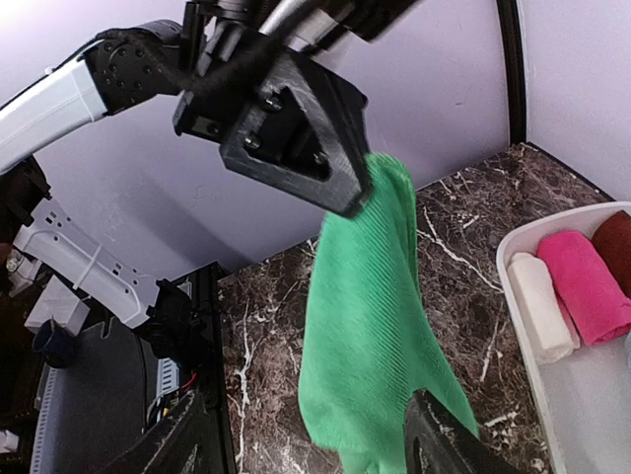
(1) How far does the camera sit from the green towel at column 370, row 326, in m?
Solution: Looks like 0.126 metres.
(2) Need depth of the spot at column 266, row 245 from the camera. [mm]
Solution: It's about 685 millimetres away.
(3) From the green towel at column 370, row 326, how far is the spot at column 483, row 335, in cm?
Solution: roughly 33.1 centimetres
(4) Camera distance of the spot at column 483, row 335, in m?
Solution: The camera is 0.375 metres from the spot at column 483, row 335.
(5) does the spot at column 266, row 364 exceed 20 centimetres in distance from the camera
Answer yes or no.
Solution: yes
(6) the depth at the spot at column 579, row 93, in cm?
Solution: About 42.0 centimetres.
